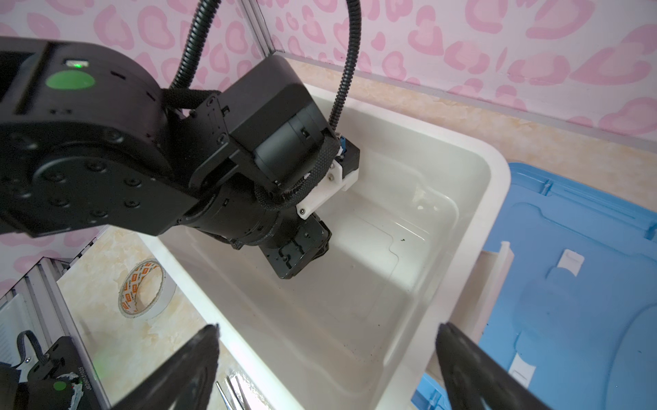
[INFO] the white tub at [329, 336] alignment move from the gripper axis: right 7 millimeters; down 194 millimeters
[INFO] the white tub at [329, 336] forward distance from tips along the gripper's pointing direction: 137 millimeters
